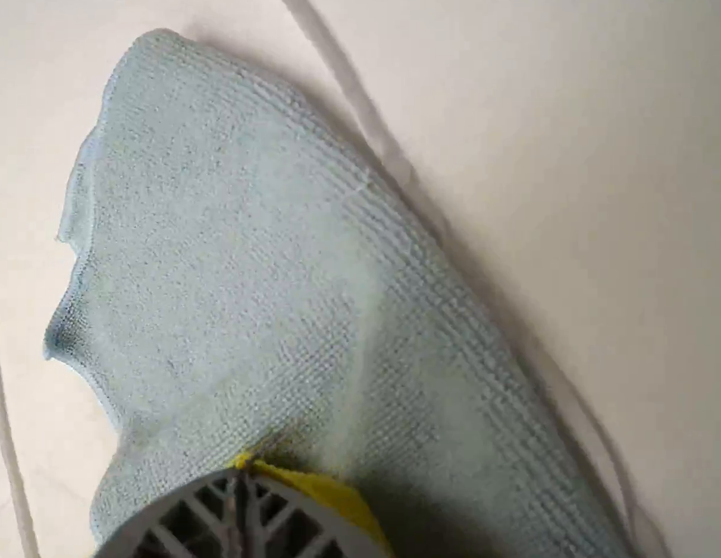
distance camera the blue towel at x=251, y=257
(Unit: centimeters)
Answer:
About 16.4 centimetres.
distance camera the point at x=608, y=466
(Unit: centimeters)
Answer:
About 11.8 centimetres.
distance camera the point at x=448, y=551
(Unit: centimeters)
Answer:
About 12.3 centimetres.
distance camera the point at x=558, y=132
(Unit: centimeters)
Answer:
About 13.1 centimetres.
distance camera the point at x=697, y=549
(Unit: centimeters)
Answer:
About 10.8 centimetres.
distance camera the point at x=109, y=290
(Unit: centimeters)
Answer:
About 20.7 centimetres.
